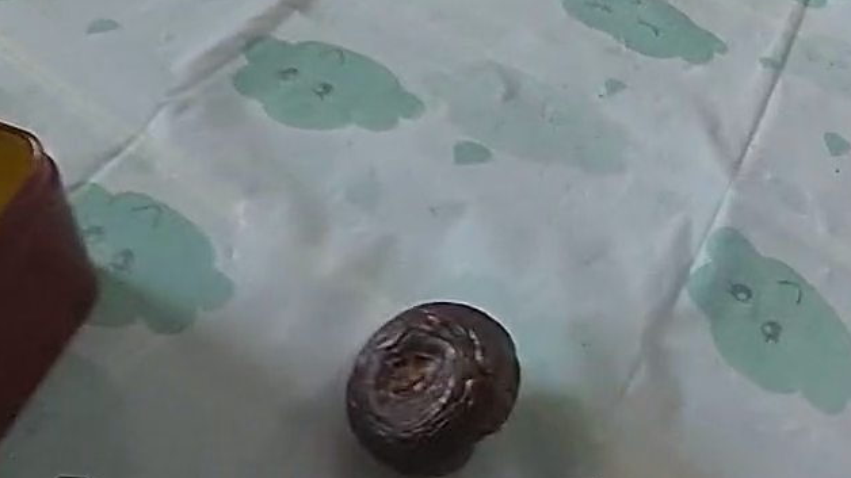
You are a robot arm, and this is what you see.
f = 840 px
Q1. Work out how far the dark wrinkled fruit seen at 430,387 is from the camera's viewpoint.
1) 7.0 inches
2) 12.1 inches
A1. 1

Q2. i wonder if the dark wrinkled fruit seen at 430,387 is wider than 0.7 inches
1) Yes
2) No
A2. 1

